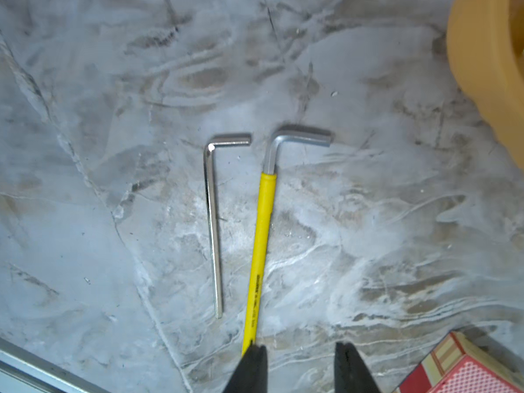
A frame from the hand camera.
Input: How far does the camera sit from the yellow-sleeved hex key at pixel (261,225)?
A) 7.1 inches B) 4.1 inches C) 2.4 inches D) 1.4 inches
Output: A
Input: How far left or right of the fingertips is the yellow-sleeved hex key at pixel (261,225)?
A) 1.0 inches to the left B) 1.0 inches to the right
Output: A
